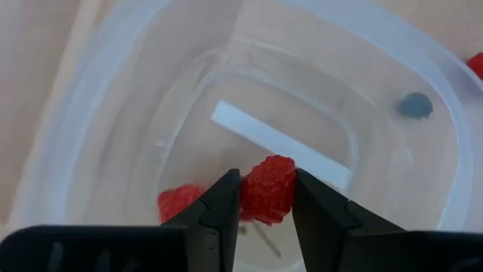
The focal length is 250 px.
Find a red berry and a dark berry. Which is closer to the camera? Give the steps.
Red berry: pixel (269, 191), depth ≈ 9.3 cm
Dark berry: pixel (415, 106), depth ≈ 13.8 cm
Depths: 9.3 < 13.8
Closer: red berry
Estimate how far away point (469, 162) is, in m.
0.137
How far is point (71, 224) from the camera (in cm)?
15.2
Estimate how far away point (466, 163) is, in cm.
13.7
